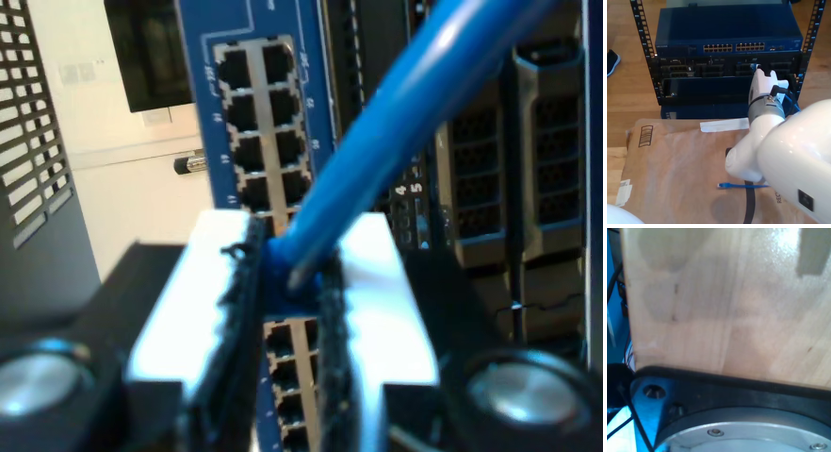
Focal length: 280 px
Seen from the camera, the surface at (779, 238) lies at a depth of 8.6 cm.
The range from the camera to the surface at (714, 334) is 11.3 cm.
Along the camera's viewing axis, the black mount seen at (742, 391) is 12.9 cm out.
In the real scene, the black mount seen at (742, 391) and the surface at (730, 384) are separated by 0.7 cm, point to point.
The scene depth at the surface at (776, 319) is 10.6 cm.
A straight line from the surface at (745, 443) to the surface at (779, 238) would be 10.0 cm long.
The nearer to the camera, of the surface at (730, 384) and the surface at (609, 356), is the surface at (730, 384).
